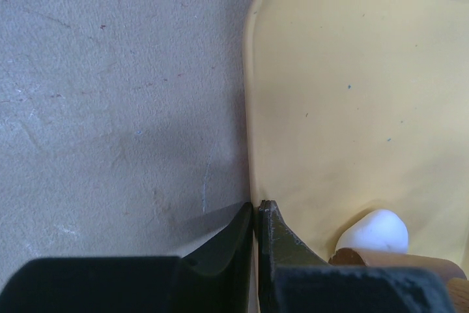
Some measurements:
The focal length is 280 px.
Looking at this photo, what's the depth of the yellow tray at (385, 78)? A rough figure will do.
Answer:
Approximately 164mm
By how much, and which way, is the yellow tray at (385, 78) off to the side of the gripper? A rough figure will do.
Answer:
73mm to the right
